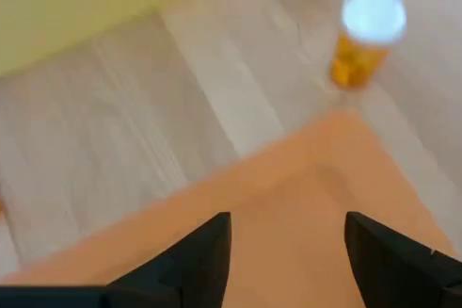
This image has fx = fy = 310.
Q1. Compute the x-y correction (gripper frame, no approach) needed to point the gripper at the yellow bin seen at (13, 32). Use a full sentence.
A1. In the wrist camera view, aligning the jaws with the yellow bin takes a move of 213 millimetres left and 75 millimetres up.

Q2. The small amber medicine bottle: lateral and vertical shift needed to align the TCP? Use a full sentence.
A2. In its own frame, the gripper should go toward the small amber medicine bottle by 69 millimetres right and 80 millimetres up.

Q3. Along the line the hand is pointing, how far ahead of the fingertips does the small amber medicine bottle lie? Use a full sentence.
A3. Depth-wise, along the approach, the small amber medicine bottle lies in front of the fingers by 137 millimetres.

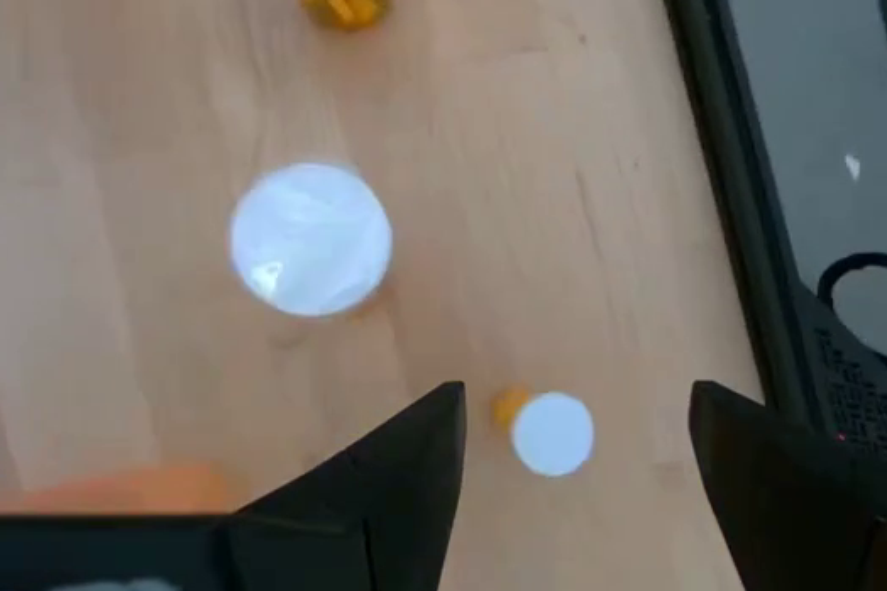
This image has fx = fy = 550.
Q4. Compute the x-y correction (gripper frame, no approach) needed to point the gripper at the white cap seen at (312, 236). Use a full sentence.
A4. In the wrist camera view, aligning the jaws with the white cap seen at (312, 236) takes a move of 71 millimetres left and 20 millimetres up.

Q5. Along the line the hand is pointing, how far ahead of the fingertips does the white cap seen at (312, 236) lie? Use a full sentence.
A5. Depth-wise, along the approach, the white cap seen at (312, 236) lies in front of the fingers by 58 millimetres.

